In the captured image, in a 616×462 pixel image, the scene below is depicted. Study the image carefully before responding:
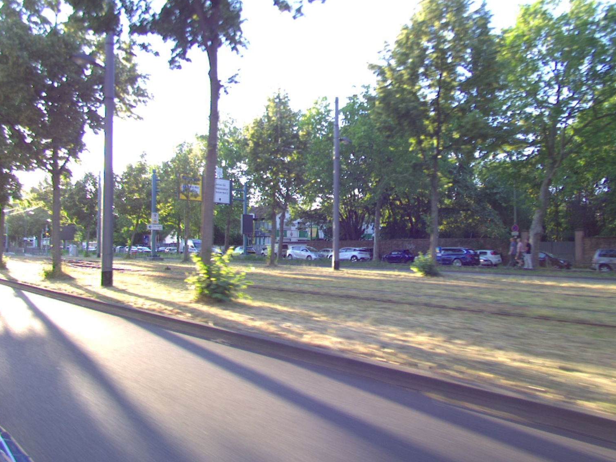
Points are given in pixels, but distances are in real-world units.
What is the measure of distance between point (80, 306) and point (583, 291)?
1390 centimetres

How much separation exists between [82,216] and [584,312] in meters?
46.9

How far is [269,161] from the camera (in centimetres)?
2104

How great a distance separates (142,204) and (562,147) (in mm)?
32986

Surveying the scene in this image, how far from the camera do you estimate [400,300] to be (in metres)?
9.85

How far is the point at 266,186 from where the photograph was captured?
72.9ft

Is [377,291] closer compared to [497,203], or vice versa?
[377,291]

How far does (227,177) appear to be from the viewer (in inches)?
1737

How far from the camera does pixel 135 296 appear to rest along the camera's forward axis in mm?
10590

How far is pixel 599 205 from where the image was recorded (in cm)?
4307

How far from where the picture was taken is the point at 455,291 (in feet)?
39.0

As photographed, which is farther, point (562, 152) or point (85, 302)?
point (562, 152)

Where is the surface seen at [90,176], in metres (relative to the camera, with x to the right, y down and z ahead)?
(-22.69, -5.52, 43.72)

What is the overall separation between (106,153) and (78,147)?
541 centimetres

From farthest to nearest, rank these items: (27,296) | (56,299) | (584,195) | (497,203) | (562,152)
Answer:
(497,203), (584,195), (562,152), (27,296), (56,299)

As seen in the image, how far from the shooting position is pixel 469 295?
10733 millimetres

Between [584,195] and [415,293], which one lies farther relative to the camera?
[584,195]

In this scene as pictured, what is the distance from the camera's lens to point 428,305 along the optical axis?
899 cm

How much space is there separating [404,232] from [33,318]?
42973 millimetres

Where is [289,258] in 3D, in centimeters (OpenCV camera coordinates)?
(-183, 273, 4209)

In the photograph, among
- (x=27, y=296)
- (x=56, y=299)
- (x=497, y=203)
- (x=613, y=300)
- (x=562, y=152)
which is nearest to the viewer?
(x=613, y=300)

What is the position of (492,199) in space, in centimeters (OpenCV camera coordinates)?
(2222, -371, 4839)

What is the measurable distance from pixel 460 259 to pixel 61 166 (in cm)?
2409
